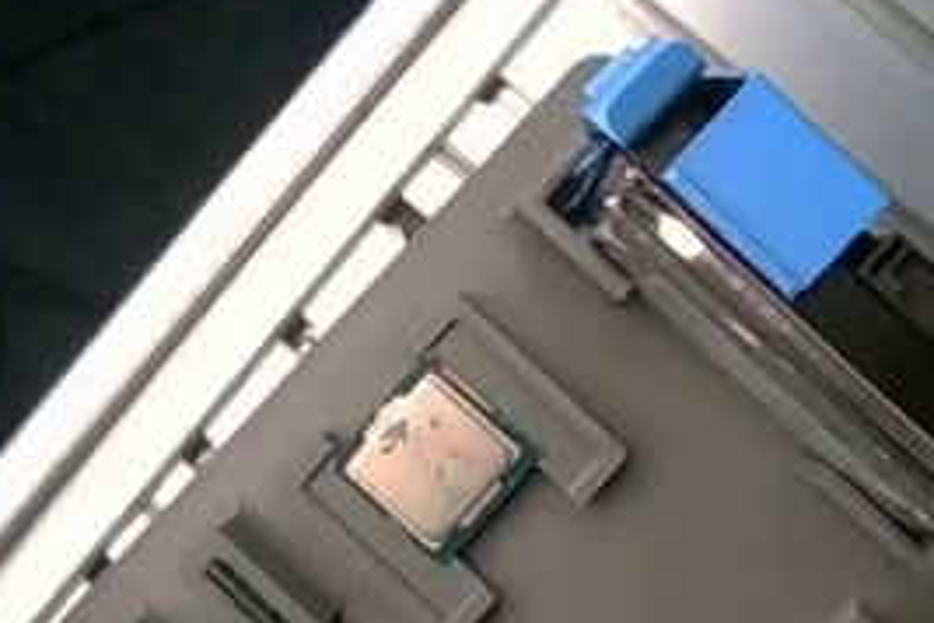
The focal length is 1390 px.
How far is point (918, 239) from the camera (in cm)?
35.1
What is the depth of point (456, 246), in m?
0.346
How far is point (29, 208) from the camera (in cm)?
118.2
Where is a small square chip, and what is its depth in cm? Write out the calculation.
Pixel: (432, 460)
Edges: (379, 407), (490, 508)
Span in the image = √((490 − 379)² + (508 − 407)²) = 150 px
True span ≈ 3.6 cm
Distance = focal length × true span ÷ span in the image = 1390 × 3.6 ÷ 150 = 33.4 cm
